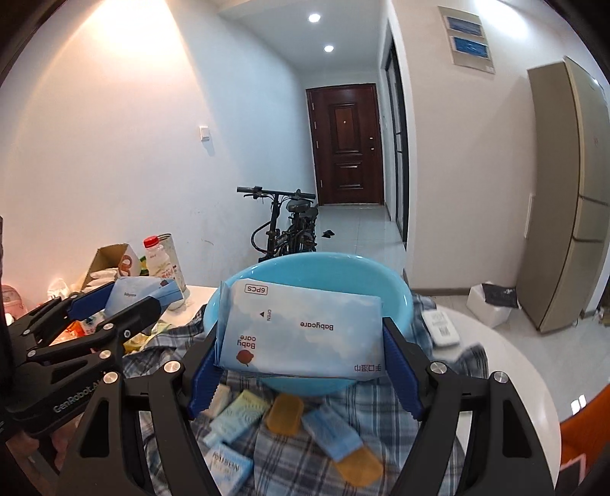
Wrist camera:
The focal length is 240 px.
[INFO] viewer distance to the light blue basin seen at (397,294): 0.3 m
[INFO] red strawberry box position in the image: no red strawberry box in view
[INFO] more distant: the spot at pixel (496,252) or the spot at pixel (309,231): the spot at pixel (309,231)
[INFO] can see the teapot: no
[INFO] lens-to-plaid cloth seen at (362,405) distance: 0.3 m
